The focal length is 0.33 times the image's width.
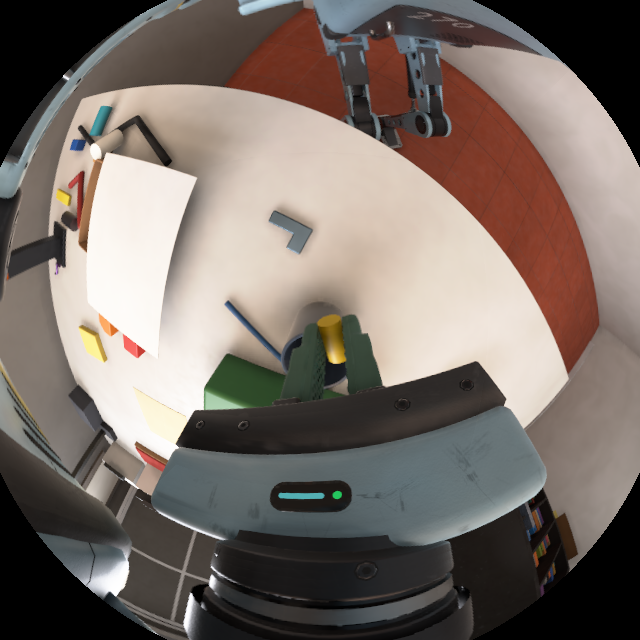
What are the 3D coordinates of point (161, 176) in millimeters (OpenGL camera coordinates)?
(-204, 184, -176)

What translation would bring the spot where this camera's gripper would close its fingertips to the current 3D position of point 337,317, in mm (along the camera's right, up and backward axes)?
(2, 10, 12)

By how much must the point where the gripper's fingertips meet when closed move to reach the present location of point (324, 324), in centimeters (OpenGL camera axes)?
(-0.7, 0.5, 1.6)

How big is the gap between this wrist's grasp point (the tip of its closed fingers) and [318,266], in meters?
0.16

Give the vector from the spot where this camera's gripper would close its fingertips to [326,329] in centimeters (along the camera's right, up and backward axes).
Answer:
(-0.6, 0.2, 1.8)

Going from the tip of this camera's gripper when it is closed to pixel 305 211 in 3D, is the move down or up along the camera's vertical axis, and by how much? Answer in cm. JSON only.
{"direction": "up", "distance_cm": 15.1}

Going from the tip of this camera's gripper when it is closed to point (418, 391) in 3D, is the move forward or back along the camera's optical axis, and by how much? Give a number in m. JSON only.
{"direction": "back", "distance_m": 0.096}

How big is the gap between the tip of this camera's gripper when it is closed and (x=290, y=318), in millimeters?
185

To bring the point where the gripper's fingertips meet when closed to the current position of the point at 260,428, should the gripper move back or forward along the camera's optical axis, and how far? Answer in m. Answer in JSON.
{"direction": "back", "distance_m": 0.093}

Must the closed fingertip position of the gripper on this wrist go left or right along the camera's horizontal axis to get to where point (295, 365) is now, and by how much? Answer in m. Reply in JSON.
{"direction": "left", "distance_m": 0.022}

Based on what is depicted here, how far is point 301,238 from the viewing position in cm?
26.6

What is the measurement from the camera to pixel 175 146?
7.99 inches

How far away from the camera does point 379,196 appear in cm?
24.2

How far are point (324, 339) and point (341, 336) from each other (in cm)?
1.1

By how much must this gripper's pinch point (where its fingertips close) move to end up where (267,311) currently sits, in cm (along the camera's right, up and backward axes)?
(-9.1, 2.1, -17.2)

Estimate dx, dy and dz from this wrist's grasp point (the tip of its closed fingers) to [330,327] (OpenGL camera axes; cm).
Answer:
(-0.3, 0.3, 1.9)

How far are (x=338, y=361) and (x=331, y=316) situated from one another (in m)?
0.03

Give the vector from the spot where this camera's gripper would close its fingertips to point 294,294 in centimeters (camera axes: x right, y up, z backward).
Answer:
(-4.7, 4.5, -15.8)

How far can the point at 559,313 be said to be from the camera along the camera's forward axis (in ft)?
3.39
